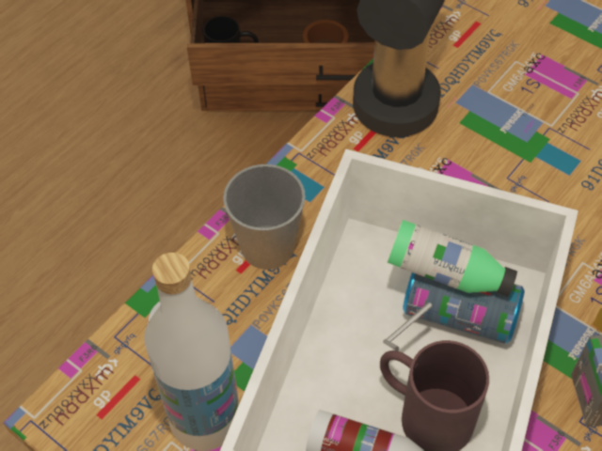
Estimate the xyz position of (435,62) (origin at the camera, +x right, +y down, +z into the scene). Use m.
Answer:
(0.182, -0.222, 1.337)

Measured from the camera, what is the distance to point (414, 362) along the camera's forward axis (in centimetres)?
95.8

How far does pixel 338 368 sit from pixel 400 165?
9.19 inches

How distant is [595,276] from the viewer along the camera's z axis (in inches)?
44.99

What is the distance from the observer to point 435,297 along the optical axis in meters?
1.059

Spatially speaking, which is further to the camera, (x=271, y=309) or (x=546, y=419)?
(x=271, y=309)

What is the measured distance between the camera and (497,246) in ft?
3.718

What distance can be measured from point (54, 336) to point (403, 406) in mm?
1123

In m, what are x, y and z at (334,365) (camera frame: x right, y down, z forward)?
(0.037, 0.153, 1.080)

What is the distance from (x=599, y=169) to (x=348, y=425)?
487mm

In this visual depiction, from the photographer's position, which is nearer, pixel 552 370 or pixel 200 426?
pixel 200 426

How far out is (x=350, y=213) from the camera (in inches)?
46.49

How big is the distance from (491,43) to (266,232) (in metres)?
0.490

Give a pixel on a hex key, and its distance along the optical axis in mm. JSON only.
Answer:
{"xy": [405, 325], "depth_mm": 1013}

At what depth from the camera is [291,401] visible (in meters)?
1.056

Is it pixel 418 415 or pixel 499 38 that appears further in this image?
pixel 499 38

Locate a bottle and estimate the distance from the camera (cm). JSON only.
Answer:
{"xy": [450, 260], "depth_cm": 101.8}

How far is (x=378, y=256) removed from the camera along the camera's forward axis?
115.9cm

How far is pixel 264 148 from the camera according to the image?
2.244m
